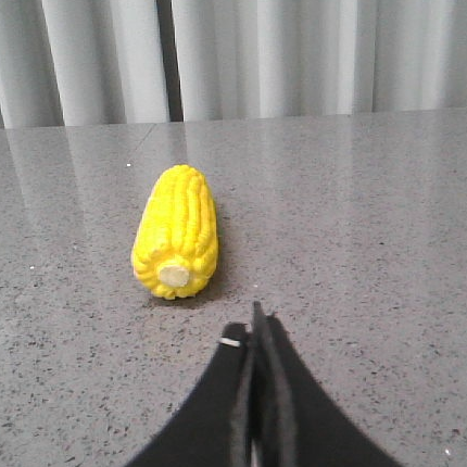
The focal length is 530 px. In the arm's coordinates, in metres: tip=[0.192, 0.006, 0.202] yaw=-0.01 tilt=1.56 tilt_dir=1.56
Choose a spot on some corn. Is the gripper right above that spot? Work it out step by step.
Corn: at (175, 247)
Where the gripper would land: below the image
Gap right in the image ~ -0.049 m
Gap up in the image ~ 0.179 m
Image right, in the arm's axes = (cos(yaw), sin(yaw)) = (cos(-0.01), sin(-0.01)) = (1.000, -0.010)
Image up, in the arm's axes = (-sin(yaw), cos(yaw)) = (0.010, 1.000)
Move = gap right * image right + gap up * image up = -0.049 * (1.000, -0.010) + 0.179 * (0.010, 1.000) = (-0.047, 0.179) m
New position = tip + move = (0.192, 0.006) + (-0.047, 0.179) = (0.145, 0.185) m
Distance to move = sqrt((-0.047)**2 + 0.179**2) = 0.185 m
Lined up (within 0.02 m)? 0.185 >= 0.02, so no
